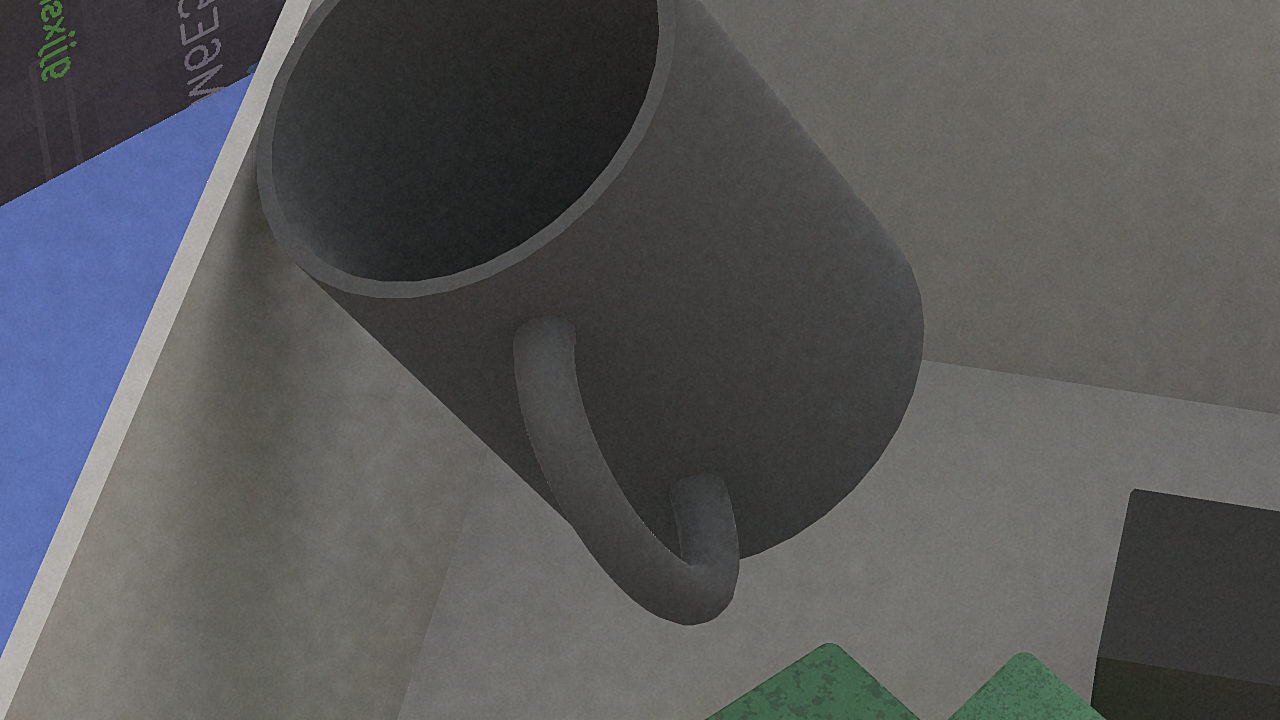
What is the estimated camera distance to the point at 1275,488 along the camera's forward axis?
0.894 m

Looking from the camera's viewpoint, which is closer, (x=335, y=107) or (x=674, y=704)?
(x=335, y=107)

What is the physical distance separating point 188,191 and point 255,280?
300 millimetres

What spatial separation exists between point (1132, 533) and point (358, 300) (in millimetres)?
236

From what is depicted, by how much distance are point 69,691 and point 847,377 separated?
0.501 ft

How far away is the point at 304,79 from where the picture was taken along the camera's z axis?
66.6 centimetres

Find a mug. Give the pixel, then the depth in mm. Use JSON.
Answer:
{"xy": [626, 303], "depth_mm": 634}

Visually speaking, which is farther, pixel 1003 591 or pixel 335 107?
pixel 1003 591

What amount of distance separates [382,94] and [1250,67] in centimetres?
23.5

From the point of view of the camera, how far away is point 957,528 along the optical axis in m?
0.886

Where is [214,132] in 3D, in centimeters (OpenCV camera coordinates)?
(-10.7, -5.7, 98.4)

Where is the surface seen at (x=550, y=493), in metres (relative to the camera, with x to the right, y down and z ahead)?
(-0.016, 0.023, 0.690)

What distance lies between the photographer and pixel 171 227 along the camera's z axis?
0.960 meters

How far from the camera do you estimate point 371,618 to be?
80.8 centimetres

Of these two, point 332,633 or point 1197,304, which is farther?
point 1197,304

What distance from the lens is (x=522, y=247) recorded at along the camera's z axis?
62.0 centimetres

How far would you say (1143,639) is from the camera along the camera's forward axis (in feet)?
2.553

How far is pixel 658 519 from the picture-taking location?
684mm
